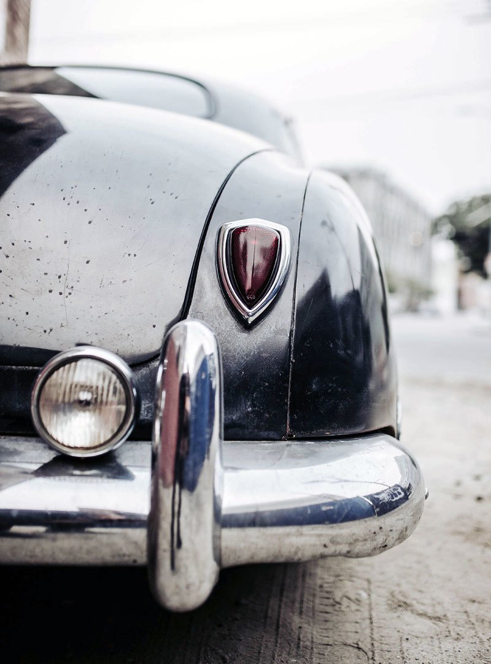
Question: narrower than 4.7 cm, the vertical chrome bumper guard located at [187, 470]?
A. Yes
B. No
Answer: B.

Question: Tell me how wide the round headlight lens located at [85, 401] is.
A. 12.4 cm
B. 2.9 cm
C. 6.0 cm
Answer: A.

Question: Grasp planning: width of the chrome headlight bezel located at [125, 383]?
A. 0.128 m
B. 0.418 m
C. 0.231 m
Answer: A.

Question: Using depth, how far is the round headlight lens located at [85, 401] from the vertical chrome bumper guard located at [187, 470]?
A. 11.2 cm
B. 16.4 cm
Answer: B.

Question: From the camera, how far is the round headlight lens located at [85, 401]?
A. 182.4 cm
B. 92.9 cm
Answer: B.

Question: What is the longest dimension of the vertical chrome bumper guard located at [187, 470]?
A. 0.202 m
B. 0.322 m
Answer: B.

